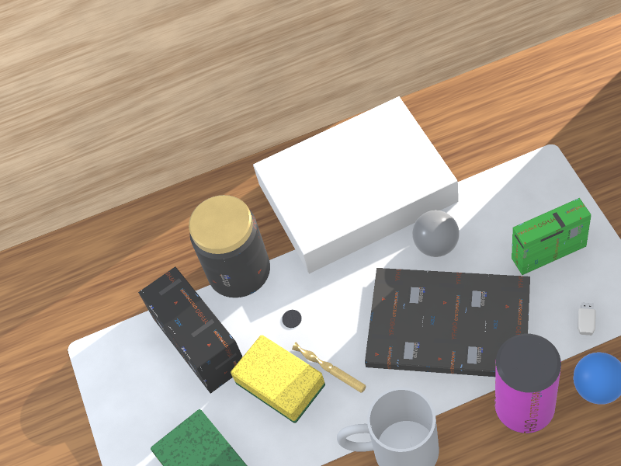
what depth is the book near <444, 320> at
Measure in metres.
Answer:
1.26
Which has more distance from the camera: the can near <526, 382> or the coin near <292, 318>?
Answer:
coin
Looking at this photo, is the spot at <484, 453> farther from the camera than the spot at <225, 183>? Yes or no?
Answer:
No.
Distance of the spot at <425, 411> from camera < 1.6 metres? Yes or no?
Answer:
Yes.
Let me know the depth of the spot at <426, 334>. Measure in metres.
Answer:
1.26
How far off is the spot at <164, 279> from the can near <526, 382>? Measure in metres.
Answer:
0.44
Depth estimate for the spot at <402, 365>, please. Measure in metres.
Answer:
1.24
